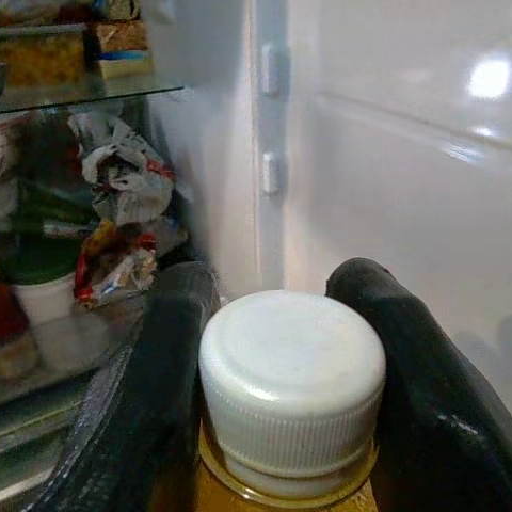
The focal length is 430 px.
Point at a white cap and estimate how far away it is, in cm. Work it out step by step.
Location: (293, 363)
Edge pixels: (202, 382), (378, 407)
Size in the image = √((378 - 202)² + (407 - 382)²) = 178 px
Physical size ≈ 2.5 cm
Depth = focal length × physical size / size in the image = 430 × 2.5 / 178 = 6.0 cm
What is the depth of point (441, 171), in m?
0.188
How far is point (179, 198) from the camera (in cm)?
58.4
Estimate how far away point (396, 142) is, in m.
0.210
